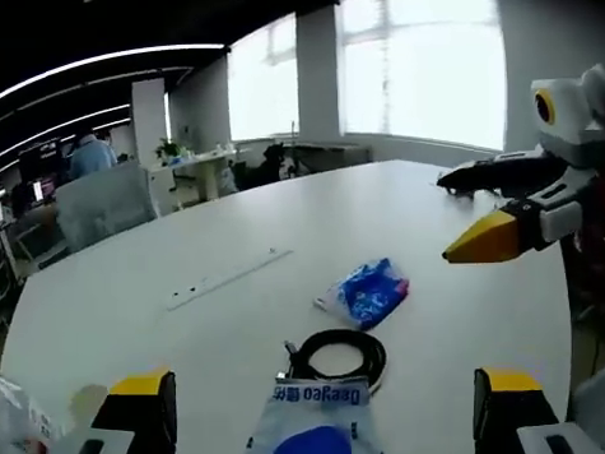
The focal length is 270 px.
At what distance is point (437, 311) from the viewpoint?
1.180 feet

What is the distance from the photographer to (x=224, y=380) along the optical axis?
272mm

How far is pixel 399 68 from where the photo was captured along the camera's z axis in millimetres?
2121

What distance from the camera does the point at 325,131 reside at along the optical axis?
2.952 metres

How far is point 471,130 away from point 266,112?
2.727 meters

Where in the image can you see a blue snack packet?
(371, 292)

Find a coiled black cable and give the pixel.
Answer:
(336,357)

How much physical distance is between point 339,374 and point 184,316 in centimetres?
26.2

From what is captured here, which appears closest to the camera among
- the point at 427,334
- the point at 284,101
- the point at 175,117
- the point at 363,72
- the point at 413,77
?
the point at 427,334

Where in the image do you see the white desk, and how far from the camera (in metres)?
(138, 316), 0.387 metres

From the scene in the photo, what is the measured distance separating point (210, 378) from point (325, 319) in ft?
0.591

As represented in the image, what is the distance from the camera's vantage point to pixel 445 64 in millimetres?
1796

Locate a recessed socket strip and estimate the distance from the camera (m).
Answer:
(229, 276), 0.499 m

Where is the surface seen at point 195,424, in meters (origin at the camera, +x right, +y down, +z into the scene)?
(-0.118, 0.203, 0.213)

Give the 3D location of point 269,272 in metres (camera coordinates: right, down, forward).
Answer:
(-0.063, 0.085, 0.504)

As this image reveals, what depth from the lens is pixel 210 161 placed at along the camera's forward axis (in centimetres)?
366.3

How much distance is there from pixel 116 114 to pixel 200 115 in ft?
6.640

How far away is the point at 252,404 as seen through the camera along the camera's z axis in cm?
24.1

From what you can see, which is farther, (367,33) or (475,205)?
(367,33)

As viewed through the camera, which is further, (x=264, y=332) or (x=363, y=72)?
(x=363, y=72)

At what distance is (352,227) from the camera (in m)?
0.686
